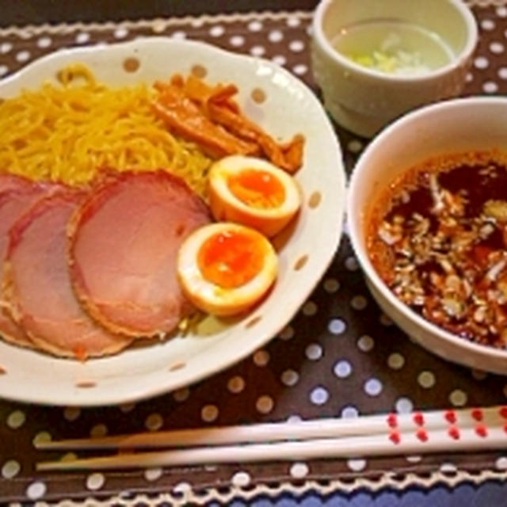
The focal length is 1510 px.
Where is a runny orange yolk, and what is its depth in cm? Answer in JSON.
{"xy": [230, 258], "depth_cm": 70.9}
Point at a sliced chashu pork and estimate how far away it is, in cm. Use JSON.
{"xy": [51, 283], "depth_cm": 70.6}
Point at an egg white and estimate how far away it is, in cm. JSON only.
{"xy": [215, 291], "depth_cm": 69.6}
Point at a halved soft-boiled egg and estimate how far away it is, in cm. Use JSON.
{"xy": [226, 268], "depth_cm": 70.5}
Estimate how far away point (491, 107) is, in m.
0.747
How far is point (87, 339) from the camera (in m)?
0.694
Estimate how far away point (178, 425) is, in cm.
68.5
